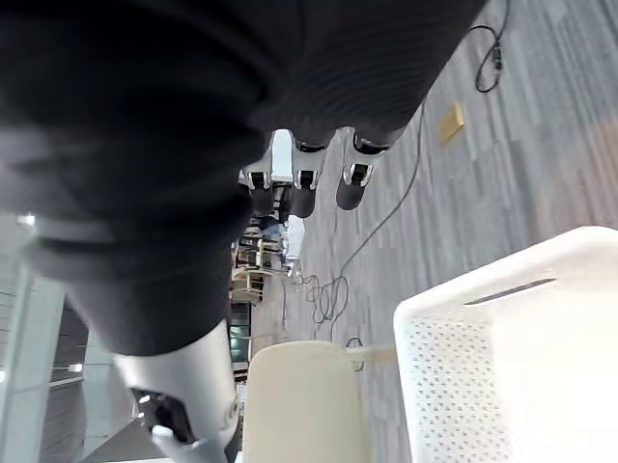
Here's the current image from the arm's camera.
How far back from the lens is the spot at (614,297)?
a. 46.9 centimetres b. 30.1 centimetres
b. 30.1 centimetres

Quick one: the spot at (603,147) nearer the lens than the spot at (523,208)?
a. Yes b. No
a. Yes

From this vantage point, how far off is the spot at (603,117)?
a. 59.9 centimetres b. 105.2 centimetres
a. 59.9 centimetres

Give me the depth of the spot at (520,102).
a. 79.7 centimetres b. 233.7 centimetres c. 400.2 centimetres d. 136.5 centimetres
a. 79.7 centimetres

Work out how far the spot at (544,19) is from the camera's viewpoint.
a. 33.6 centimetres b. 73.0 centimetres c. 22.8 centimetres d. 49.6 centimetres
b. 73.0 centimetres

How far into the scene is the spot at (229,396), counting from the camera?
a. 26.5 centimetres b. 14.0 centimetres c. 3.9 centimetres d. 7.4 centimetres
d. 7.4 centimetres

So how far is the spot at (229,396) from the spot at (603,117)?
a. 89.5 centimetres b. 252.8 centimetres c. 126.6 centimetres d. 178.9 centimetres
a. 89.5 centimetres

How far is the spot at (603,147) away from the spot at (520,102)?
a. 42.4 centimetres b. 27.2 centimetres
b. 27.2 centimetres

